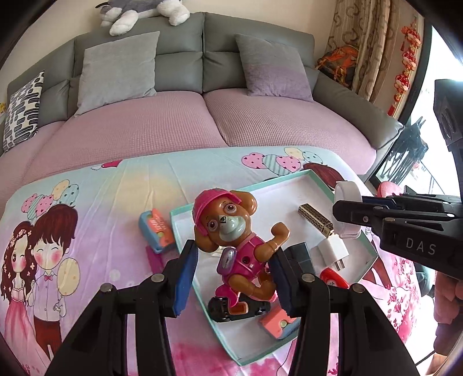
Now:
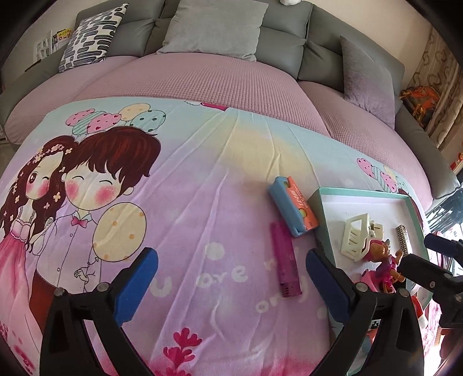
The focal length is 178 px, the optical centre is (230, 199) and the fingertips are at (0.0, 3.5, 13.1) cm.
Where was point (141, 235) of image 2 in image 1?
[78, 275]
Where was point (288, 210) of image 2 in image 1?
[148, 236]
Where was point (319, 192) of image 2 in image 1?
[171, 215]
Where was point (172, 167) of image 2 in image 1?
[86, 227]
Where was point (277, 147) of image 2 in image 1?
[152, 184]
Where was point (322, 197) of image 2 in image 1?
[173, 217]
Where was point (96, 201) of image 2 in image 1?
[53, 262]
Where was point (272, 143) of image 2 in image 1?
[148, 183]
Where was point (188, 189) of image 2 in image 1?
[95, 239]
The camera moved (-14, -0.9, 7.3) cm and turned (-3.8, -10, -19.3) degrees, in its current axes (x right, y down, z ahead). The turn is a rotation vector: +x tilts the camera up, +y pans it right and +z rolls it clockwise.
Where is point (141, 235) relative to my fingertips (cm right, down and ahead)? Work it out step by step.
Same point in image 1: (78, 275)
Lens distortion: too large to triangulate
Depth ≈ 15.3 cm
Right of the camera ≈ -8.6 cm
Down from the camera ≈ 3.5 cm
From the fingertips = (right, down, depth) - fingertips = (-8.6, 3.5, 15.3) - (0.0, 3.5, 13.1) = (-8.6, 0.0, 2.2) cm
Between the fingers? no
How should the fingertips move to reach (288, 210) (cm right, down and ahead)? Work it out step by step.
Same point in image 1: (148, 236)
Lens distortion: too large to triangulate
Depth ≈ 17.3 cm
Right of the camera ≈ 5.8 cm
Down from the camera ≈ 1.1 cm
From the fingertips = (right, down, depth) - fingertips = (5.8, 1.1, 17.3) - (0.0, 3.5, 13.1) = (5.8, -2.4, 4.2) cm
Between the fingers? no
